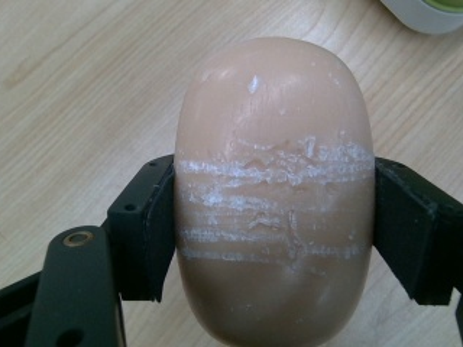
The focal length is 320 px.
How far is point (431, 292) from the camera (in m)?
0.072
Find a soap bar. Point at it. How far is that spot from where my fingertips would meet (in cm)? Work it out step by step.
Where the fingertips would meet: pixel (268, 179), depth ≈ 11.2 cm
Soap bar: pixel (275, 156), depth ≈ 7.7 cm
Forward = object depth - fingertip depth = 7.7 - 11.2 = -3.5 cm
Right of the fingertips ≈ -0.1 cm
Down from the fingertips ≈ -0.6 cm
Distance = √(forward² + right² + down²) = √((-3.5)² + (-0.1)² + (-0.6)²) = 3.6 cm
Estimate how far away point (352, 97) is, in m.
0.083
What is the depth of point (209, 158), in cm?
7.9
